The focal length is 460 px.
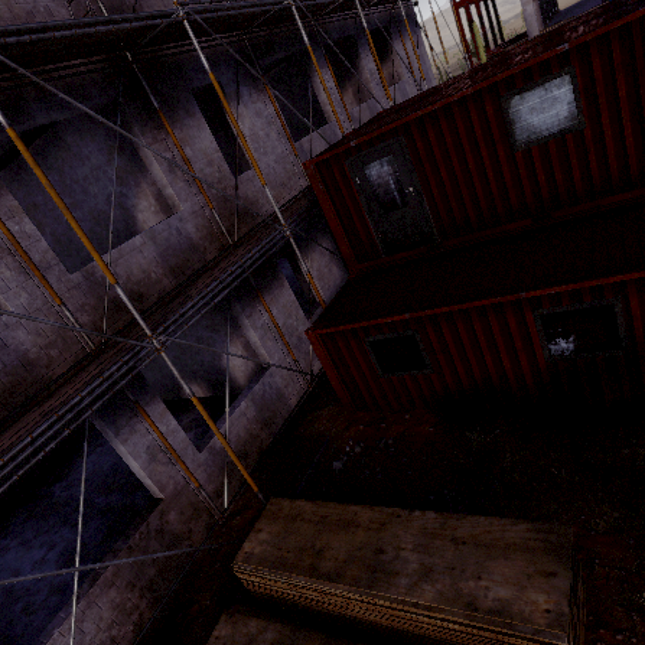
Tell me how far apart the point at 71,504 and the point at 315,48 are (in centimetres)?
1511

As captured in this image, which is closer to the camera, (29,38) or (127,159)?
(29,38)

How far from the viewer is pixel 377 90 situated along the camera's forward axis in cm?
1863

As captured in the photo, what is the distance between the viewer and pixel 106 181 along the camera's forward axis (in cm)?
1053

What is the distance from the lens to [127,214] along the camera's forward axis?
10.8 meters

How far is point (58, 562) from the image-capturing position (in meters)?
9.46

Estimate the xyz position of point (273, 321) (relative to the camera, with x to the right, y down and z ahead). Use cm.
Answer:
(-117, -1, 1089)

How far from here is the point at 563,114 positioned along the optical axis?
7625mm

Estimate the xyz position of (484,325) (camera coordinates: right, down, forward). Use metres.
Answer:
(2.52, 0.07, 7.34)

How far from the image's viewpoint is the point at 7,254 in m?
6.64

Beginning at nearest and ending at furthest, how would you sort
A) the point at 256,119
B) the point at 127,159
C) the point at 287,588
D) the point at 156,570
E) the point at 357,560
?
the point at 357,560 < the point at 287,588 < the point at 156,570 < the point at 127,159 < the point at 256,119

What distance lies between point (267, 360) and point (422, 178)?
5212 millimetres

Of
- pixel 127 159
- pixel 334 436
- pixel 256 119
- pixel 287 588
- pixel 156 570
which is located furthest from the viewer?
pixel 256 119

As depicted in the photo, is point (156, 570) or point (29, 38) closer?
point (29, 38)

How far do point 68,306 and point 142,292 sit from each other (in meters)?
1.39

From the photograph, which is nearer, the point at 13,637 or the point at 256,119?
the point at 13,637

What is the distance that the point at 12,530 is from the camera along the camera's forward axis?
11.6 metres

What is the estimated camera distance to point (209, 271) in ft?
29.0

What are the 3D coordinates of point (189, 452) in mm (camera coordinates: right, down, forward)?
(-2550, 2501, 8619)

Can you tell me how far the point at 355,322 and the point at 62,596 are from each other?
769 cm

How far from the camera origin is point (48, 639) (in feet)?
20.2

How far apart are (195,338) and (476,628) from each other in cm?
959

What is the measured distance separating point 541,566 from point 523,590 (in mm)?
333
